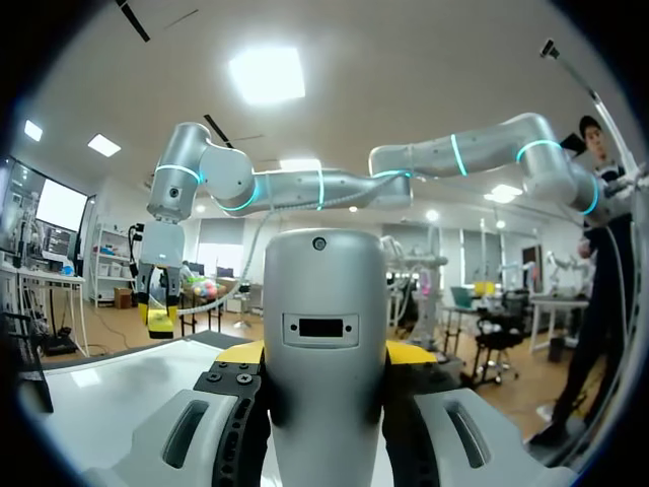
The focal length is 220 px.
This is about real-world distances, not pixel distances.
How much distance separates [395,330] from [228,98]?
14.547ft

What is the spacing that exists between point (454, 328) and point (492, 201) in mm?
2863

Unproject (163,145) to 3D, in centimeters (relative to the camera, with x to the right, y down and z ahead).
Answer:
(-241.5, -154.1, 214.3)

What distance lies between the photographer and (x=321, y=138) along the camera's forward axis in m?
2.43

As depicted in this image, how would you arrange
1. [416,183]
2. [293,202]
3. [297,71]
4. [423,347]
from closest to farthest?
[293,202], [297,71], [423,347], [416,183]

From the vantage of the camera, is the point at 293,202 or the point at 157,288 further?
the point at 157,288

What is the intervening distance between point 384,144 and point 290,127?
1196 mm

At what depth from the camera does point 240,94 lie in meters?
1.60

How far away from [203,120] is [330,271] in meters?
2.80

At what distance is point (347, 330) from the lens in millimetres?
70

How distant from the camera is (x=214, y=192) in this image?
34.3 cm

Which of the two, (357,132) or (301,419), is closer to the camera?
(301,419)

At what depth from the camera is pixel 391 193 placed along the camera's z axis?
1.540 feet

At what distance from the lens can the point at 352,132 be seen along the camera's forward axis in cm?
228.1

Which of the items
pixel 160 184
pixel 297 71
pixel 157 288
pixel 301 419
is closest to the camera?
pixel 301 419

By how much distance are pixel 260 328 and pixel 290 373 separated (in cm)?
404.2

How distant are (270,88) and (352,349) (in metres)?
2.13

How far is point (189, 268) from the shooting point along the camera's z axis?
4870 millimetres

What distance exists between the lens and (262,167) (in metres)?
3.12

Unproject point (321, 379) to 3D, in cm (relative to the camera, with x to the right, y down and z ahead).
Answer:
(-0.3, 4.5, 6.6)

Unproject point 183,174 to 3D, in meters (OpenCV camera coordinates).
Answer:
(-0.259, -0.137, 0.297)

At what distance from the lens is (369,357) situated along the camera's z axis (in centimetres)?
7.1

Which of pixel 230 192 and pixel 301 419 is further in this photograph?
pixel 230 192
